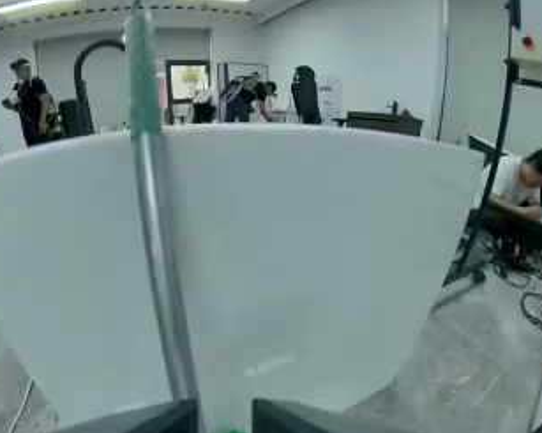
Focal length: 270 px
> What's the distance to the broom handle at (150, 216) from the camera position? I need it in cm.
About 14.8 cm.
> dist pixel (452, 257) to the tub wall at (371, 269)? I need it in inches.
About 11.4 in.
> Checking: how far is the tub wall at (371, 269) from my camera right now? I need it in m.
About 0.330 m.
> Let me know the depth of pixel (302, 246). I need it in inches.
About 9.9 in.
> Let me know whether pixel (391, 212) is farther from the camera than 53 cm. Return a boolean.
False
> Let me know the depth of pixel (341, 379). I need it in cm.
About 41.0 cm.
